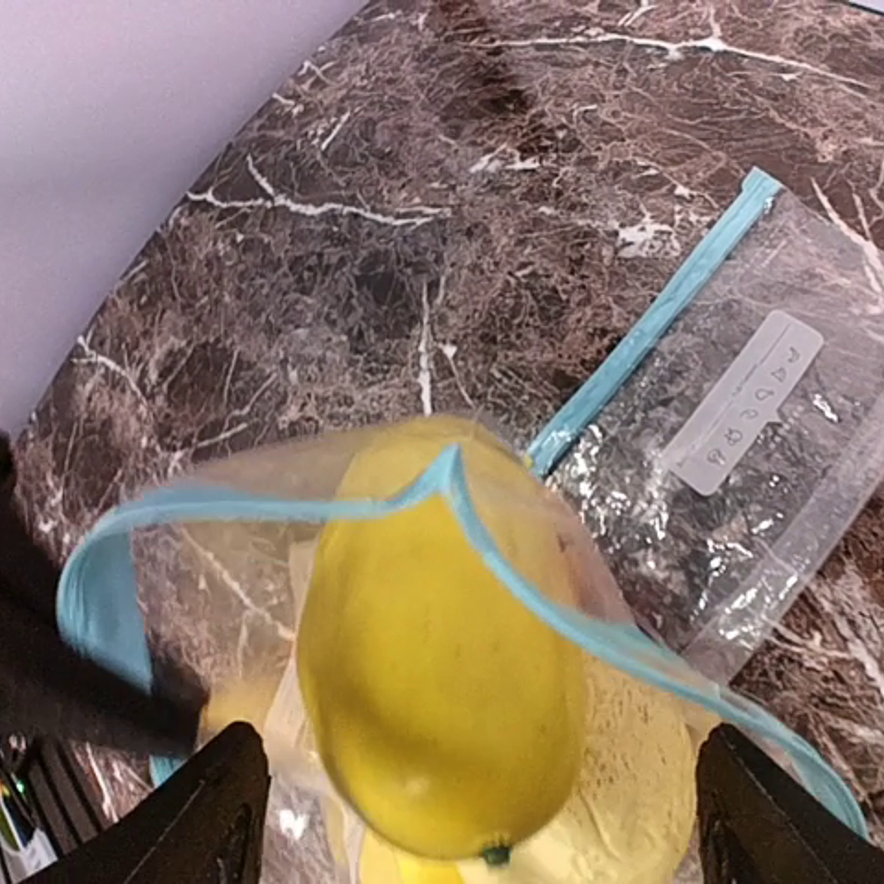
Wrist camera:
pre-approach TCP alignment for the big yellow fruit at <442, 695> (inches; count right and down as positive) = -0.3, -0.4
